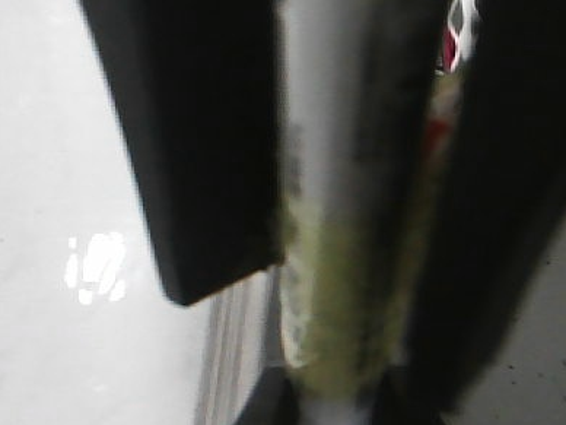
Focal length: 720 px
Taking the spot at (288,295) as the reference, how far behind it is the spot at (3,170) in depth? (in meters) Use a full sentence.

The difference in camera distance, the spot at (3,170) minus the spot at (288,295), is 0.115 meters.

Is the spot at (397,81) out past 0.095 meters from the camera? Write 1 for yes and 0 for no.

0

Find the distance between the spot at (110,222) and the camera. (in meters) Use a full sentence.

The spot at (110,222) has a depth from the camera of 0.216 meters.

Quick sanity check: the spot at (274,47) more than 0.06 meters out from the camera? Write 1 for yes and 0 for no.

1

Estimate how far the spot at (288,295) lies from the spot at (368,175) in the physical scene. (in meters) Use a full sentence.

The estimated distance from the spot at (288,295) to the spot at (368,175) is 0.025 meters.

